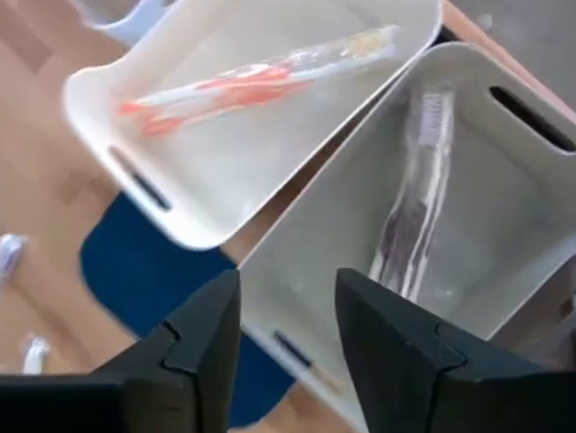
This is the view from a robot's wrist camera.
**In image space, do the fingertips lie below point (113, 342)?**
No

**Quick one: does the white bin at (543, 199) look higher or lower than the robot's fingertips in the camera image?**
Higher

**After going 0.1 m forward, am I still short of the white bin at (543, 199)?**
Yes

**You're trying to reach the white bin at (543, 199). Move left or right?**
Right

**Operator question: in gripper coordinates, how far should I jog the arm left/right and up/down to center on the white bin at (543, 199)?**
0.180 m right, then 0.028 m down

